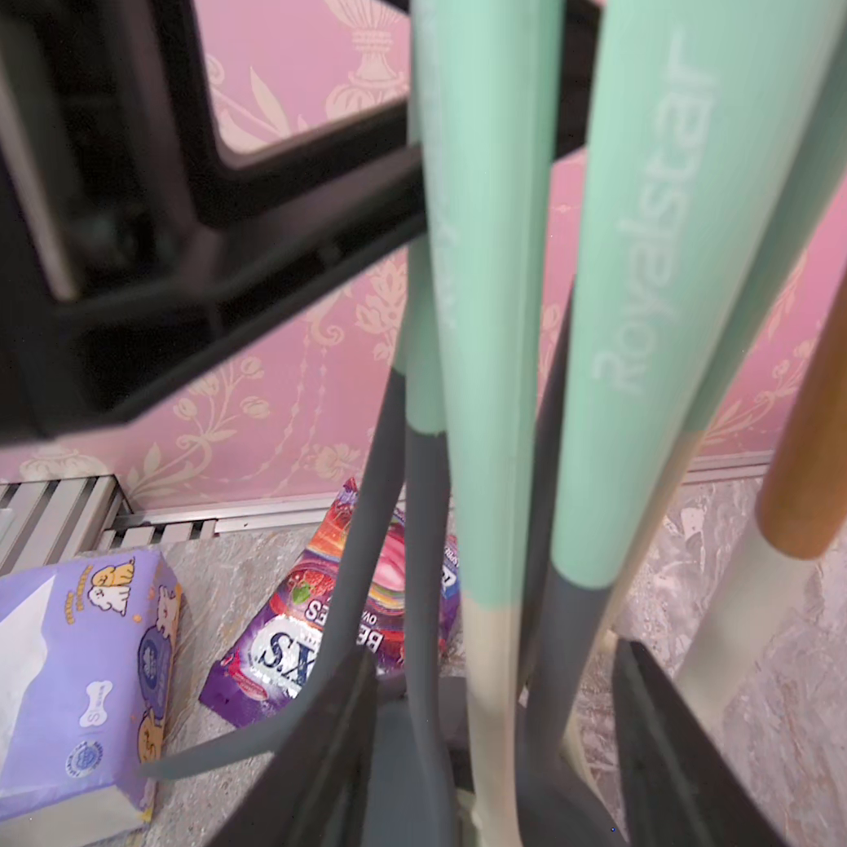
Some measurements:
Query: How far does the TCP still need to travel forward to reach the level of the tissue pack at pixel <73, 794>? (in centimeters)
Result: About 8.5 cm.
Query: How much up or down, in tool terms, separates the jaws' aim from the tissue pack at pixel <73, 794>? (in centimeters)
Result: 20.3 cm down.
Query: From the wrist camera, does the tissue pack at pixel <73, 794> show up left or right of the gripper?
Result: Left.
